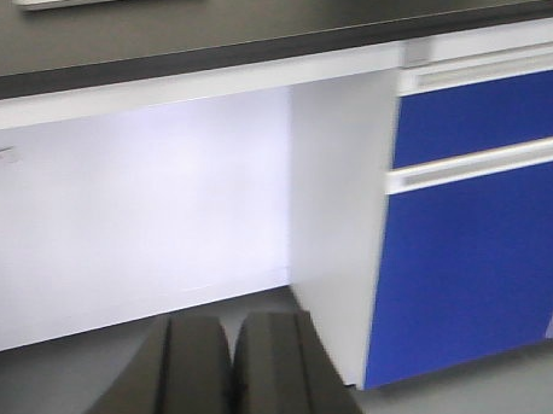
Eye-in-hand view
What's the as-the-crow-flies distance from the spot at pixel x=53, y=222 to the spot at pixel x=408, y=407?
A) 115.0 cm B) 73.9 cm C) 278.6 cm D) 179.0 cm
-> B
Depth to the spot at pixel x=17, y=207, please.
A) 60.0 cm B) 105.1 cm C) 323.2 cm D) 184.3 cm
-> B
Next, the distance between the spot at pixel x=545, y=252 and the spot at pixel x=516, y=334.
A) 40.5 cm B) 84.9 cm C) 9.2 cm D) 19.4 cm
-> D
closest to cam between the spot at pixel x=516, y=334 and the spot at pixel x=489, y=251?
A) the spot at pixel x=489, y=251 B) the spot at pixel x=516, y=334
-> A
Distance, the spot at pixel x=489, y=251 to the spot at pixel x=17, y=207?
A) 37.2 cm B) 80.4 cm
-> B
The spot at pixel x=227, y=285 closer than 70 cm to the lens?
A) No B) Yes
-> A
From this vantage point, how far off is the spot at pixel x=408, y=407?
A) 112.5 cm B) 348.0 cm C) 197.8 cm
-> A
